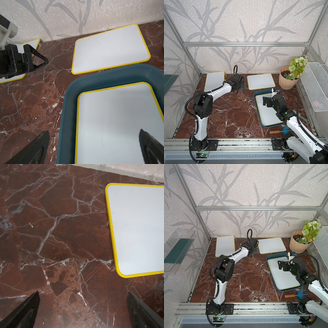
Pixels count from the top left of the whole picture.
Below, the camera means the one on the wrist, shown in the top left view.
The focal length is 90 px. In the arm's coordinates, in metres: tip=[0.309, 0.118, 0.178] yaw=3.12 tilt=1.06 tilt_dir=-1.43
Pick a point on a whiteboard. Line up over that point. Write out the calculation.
Whiteboard: at (114, 120)
Spot straight below the gripper: (111, 141)
Gap right in the image ≈ 0.010 m
Gap up in the image ≈ 0.043 m
Image right, in the arm's axes = (cos(yaw), sin(yaw)) = (cos(3.12), sin(3.12)) = (-1.000, 0.022)
Image up, in the arm's axes = (-sin(yaw), cos(yaw)) = (-0.022, -1.000)
Move = gap right × image right + gap up × image up = 0.010 × (-1.000, 0.022) + 0.043 × (-0.022, -1.000) = (-0.011, -0.043) m
Goal = tip + move = (0.309, 0.118) + (-0.011, -0.043) = (0.298, 0.075) m
Length of the move = √((-0.011)² + (-0.043)²) = 0.044 m
Lined up before moving (within 0.02 m)? 0.044 ≥ 0.02, so no
